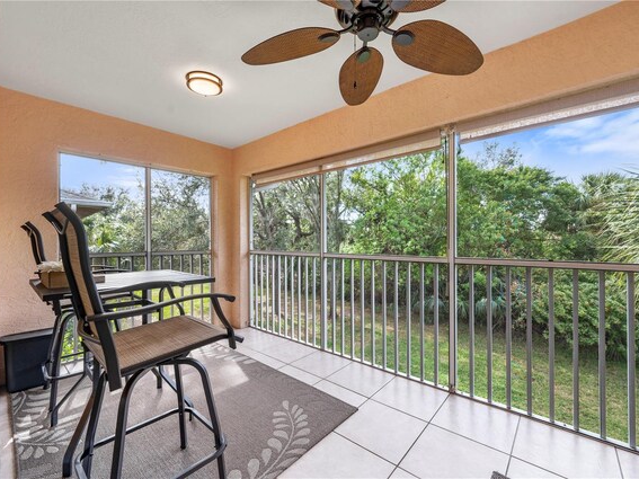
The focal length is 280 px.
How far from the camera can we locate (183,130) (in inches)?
128

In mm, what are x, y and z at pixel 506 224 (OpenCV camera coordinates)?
(1834, -143, 2636)

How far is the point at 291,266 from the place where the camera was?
11.6 ft

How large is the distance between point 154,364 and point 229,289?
2813 mm

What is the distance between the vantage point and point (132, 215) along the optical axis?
10.3 feet

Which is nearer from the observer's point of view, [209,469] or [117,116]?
[209,469]

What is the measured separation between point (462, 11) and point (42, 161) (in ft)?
11.3

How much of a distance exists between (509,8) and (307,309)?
9.98 ft

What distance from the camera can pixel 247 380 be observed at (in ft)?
7.76

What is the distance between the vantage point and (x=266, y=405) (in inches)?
79.1

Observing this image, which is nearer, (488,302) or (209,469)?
(209,469)

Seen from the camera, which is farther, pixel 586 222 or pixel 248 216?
pixel 248 216

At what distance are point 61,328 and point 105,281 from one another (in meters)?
0.47

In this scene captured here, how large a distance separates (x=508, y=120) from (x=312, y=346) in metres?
2.75

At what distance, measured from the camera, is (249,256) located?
394cm

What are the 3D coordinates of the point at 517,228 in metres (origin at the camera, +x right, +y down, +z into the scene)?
(1.89, -0.11, 2.55)

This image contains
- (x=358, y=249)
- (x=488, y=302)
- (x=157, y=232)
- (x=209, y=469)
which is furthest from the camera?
(x=358, y=249)

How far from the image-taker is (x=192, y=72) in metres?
2.11

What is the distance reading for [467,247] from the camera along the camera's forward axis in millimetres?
2737

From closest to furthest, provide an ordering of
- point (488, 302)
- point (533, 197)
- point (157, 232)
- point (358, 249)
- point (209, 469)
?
point (209, 469) < point (488, 302) < point (533, 197) < point (157, 232) < point (358, 249)

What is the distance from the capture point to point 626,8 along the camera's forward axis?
54.7 inches

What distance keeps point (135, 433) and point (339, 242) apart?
3031 mm

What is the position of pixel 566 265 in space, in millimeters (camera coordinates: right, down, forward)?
(1500, 157, 1618)
